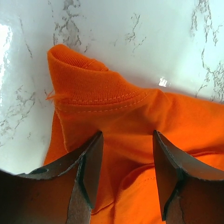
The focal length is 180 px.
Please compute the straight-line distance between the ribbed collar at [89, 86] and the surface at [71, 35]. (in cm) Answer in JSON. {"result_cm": 3.4}
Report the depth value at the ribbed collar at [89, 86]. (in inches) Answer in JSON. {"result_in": 4.6}
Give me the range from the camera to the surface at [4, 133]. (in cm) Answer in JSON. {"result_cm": 12.9}
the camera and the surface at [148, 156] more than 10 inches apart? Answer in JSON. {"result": false}
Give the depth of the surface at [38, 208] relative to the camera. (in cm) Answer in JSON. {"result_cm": 5.3}
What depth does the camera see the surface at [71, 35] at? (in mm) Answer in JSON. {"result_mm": 117}
